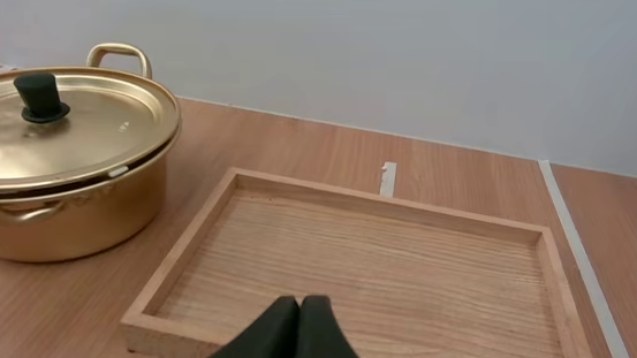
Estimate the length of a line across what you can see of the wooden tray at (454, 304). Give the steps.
True span ≈ 25.9 cm
Edge pixels: (166, 258), (585, 341)
Span in the image = √((585 - 166)² + (341 - 258)²) = 427 px
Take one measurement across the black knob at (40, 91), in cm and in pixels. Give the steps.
True span ≈ 3.2 cm
Edge pixels: (35, 72), (48, 122)
Span in the image = √((48 - 35)² + (122 - 72)²) = 52 px
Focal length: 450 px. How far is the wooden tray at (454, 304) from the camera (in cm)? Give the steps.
Depth = focal length · true span / span in the image = 450 · 25.9 / 427 = 27.3 cm
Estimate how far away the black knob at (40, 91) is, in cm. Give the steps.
Depth = focal length · true span / span in the image = 450 · 3.2 / 52 = 27.7 cm
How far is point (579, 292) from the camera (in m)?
0.329
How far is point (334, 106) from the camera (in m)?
0.486
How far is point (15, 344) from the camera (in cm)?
24.4
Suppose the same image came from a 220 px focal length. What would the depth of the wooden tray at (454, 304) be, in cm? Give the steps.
Depth = focal length · true span / span in the image = 220 · 25.9 / 427 = 13.3 cm
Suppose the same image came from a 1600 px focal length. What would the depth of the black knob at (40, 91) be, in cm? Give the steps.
Depth = focal length · true span / span in the image = 1600 · 3.2 / 52 = 98.5 cm
